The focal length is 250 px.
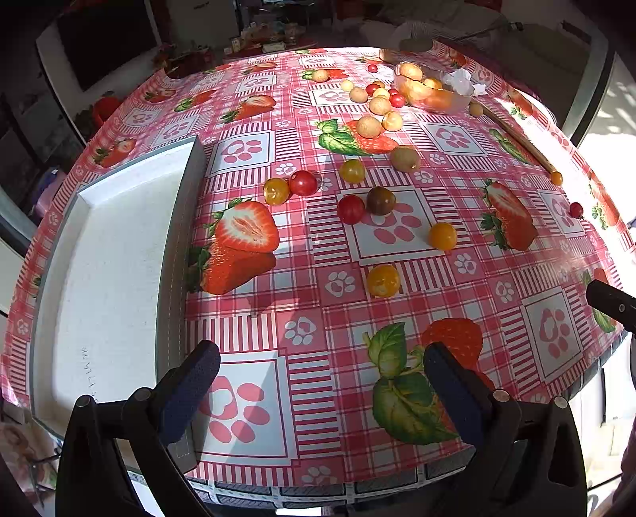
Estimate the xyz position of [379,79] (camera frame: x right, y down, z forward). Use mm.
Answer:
(106, -345, 331)

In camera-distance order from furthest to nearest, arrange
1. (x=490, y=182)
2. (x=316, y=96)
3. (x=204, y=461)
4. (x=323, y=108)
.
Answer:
(x=316, y=96)
(x=323, y=108)
(x=490, y=182)
(x=204, y=461)

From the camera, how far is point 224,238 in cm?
18.3

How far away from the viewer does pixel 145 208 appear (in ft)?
0.667

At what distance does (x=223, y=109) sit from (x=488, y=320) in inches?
16.57

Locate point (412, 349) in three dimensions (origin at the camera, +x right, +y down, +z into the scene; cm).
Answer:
(5.7, 4.8, 13.9)

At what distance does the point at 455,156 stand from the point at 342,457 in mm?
296

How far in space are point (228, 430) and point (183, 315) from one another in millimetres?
83

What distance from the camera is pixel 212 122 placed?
280 millimetres

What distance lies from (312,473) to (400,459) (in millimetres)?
51

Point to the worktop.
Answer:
(437, 255)

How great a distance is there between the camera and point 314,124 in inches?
9.94

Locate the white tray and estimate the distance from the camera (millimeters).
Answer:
(115, 278), 166 millimeters

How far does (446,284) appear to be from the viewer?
0.157m

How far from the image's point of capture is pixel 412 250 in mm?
170

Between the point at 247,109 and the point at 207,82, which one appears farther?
the point at 207,82

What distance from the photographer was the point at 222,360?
0.141 metres

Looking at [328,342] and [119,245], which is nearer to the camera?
[328,342]

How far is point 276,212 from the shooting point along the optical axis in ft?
0.628
